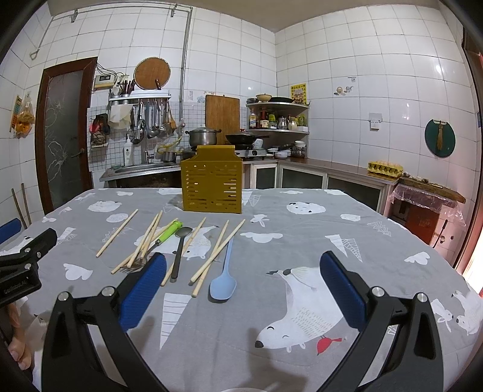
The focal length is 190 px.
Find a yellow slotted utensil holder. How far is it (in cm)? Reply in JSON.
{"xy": [212, 181], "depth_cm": 44.6}
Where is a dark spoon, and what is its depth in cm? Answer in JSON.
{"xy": [180, 250], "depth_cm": 28.9}
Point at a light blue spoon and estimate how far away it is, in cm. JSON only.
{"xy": [225, 277], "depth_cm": 23.4}
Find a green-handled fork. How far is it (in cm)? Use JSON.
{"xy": [166, 237], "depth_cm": 33.1}
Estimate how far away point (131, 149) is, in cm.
141.3
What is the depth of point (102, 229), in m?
0.335
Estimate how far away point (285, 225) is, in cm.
39.5
